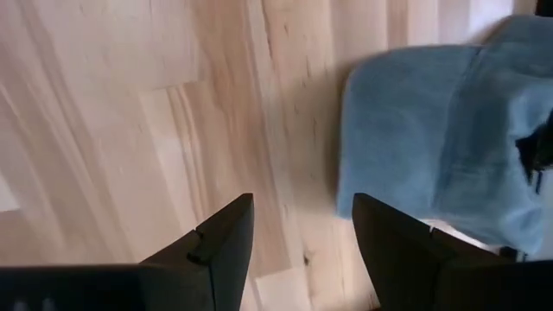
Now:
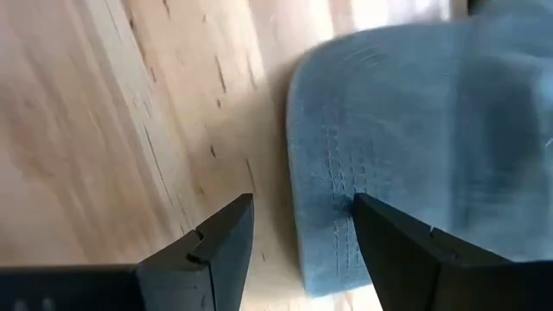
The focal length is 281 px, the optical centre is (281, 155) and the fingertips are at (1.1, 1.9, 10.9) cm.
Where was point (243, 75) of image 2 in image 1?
[320, 67]
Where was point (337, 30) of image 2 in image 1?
[390, 39]
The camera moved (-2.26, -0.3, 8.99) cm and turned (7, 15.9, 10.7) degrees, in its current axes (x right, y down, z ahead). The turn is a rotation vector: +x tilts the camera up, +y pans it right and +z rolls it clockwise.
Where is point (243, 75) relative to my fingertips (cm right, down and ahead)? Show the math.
Match in image 1: (320, 67)
Lens distortion: small
Without the rotation = (320, 67) rotated by (-7, -15.9, -10.7) degrees = (228, 105)
Disparity in y = 105 − 75 = 30 px
Pixels from centre = 105 − 155 = -50 px
Depth = (focal length × move down − pixels from centre × move ahead) / disparity = (281 × (-0.3) − (-50) × 8.99) / 30 = (-84.3 − (-449.5)) / 30 = 365.2 / 30 = 12.2 cm
Right of the camera = (x − centre x) × depth / focal length = (243 − 281) × 12.2 / 281 = -1.6 cm
Down from the camera = (y − centre y) × depth / focal length = (75 − 155) × 12.2 / 281 = -3.5 cm
From the fingertips = (right, down, depth) − fingertips = (-1.6, -3.5, 12.2) − (1.1, 1.9, 10.9) = (-2.7, -5.4, 1.3) cm
Would the fingertips close on that exact spot? no
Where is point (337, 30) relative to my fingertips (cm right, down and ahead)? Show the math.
Match in image 1: (390, 39)
Lens distortion: small
Without the rotation = (390, 39) rotated by (-7, -15.9, -10.7) degrees = (287, 73)
Disparity in x = 287 − 337 = -50 px
Pixels from centre = 287 − 281 = 6 px
Depth = (focal length × move right − pixels from centre × move ahead) / disparity = (281 × (-2.26) − 6 × 8.99) / (-50) = (-635.06 − 53.94) / (-50) = -689 / (-50) = 13.8 cm
Right of the camera = (x − centre x) × depth / focal length = (337 − 281) × 13.8 / 281 = 2.8 cm
Down from the camera = (y − centre y) × depth / focal length = (30 − 155) × 13.8 / 281 = -6.1 cm
From the fingertips = (right, down, depth) − fingertips = (2.8, -6.1, 13.8) − (1.1, 1.9, 10.9) = (1.7, -8.0, 2.9) cm
Would the fingertips close on that exact spot? no
